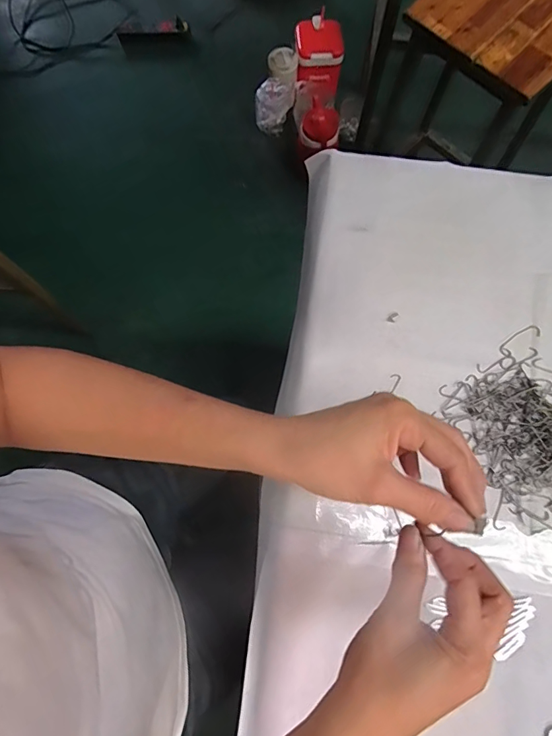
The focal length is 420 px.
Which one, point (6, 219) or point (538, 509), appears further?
point (6, 219)

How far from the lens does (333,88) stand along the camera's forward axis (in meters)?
1.39

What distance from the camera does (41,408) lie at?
26.9 centimetres

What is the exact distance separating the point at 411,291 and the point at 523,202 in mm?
180

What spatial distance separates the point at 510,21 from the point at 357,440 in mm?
972

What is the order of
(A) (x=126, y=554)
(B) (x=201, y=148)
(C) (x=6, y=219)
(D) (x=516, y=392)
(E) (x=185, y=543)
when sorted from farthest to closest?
1. (C) (x=6, y=219)
2. (B) (x=201, y=148)
3. (E) (x=185, y=543)
4. (D) (x=516, y=392)
5. (A) (x=126, y=554)

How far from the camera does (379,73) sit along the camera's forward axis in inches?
42.70

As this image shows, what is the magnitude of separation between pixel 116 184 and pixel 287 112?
70.9 centimetres

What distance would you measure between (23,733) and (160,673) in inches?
8.46

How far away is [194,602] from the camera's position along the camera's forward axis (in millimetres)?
576

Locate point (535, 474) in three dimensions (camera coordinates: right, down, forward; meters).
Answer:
(0.261, 0.106, 0.426)

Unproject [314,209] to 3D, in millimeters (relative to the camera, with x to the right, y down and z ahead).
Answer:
(47, -195, 522)

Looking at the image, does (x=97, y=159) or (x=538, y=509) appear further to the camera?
(x=97, y=159)

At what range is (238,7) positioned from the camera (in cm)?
158.6

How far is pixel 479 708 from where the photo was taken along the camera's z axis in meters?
0.39

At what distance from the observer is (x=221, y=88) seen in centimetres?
168.1

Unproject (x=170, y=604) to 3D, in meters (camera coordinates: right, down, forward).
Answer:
(-0.104, 0.233, 0.418)

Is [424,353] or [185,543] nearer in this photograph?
[424,353]

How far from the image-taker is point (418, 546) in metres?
0.26

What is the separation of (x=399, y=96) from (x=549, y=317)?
81.0 centimetres

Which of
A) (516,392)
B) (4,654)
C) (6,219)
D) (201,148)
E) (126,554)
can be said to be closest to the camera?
(4,654)

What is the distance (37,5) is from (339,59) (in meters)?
1.09

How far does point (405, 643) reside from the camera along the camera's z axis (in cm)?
22.7
